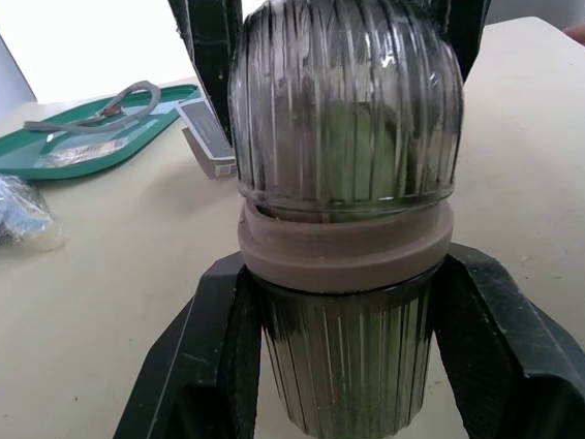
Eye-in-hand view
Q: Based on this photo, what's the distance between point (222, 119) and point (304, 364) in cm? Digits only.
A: 5.2
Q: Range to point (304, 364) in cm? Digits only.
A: 8.3
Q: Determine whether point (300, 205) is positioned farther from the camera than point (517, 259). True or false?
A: false
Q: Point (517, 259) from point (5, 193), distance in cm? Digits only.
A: 33.7
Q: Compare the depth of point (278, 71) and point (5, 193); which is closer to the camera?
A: point (278, 71)
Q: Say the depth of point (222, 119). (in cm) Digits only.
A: 8.0
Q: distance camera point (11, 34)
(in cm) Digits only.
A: 87.5
